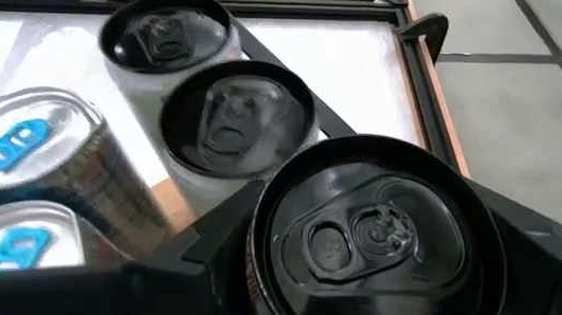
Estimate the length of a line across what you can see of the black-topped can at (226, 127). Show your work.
Actual size: about 5.4 cm
Opposite edges: (167, 162), (304, 83)
Size in the image = sqrt((304 - 167)^2 + (162 - 83)^2) = 158 px
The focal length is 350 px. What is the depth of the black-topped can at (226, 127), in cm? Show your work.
Distance = focal length * actual size / size in the image = 350 * 5.4 / 158 = 12.0 cm
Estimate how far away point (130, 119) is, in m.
0.374
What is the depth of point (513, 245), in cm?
7.0
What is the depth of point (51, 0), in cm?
45.8
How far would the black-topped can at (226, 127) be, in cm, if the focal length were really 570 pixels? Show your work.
Distance = focal length * actual size / size in the image = 570 * 5.4 / 158 = 19.5 cm
